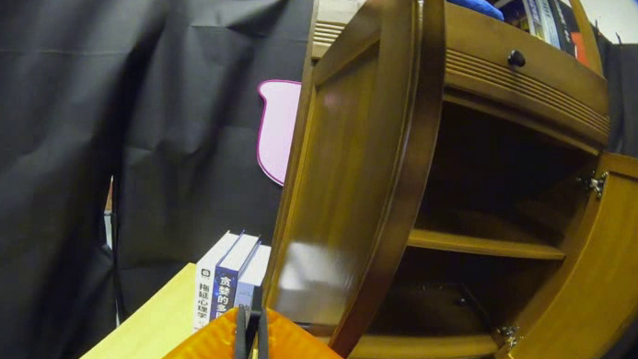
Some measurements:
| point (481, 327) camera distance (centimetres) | 58 |
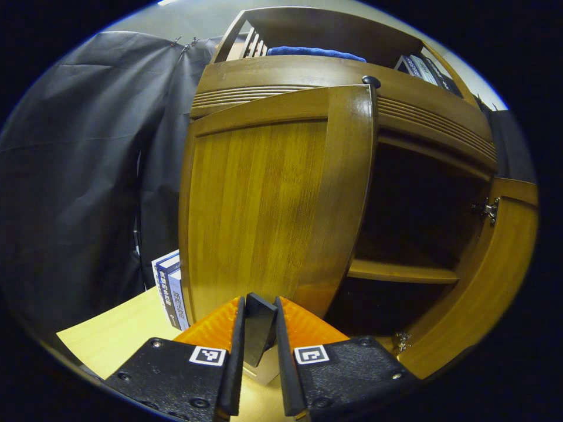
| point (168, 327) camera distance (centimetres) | 36 |
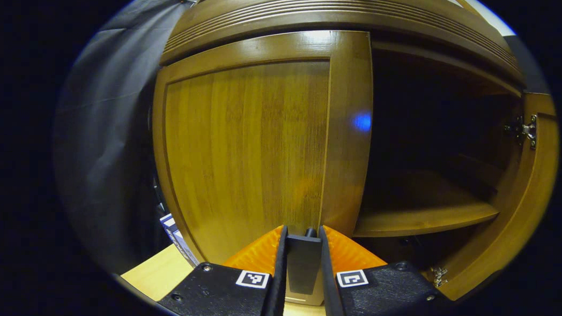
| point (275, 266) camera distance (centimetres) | 8 |
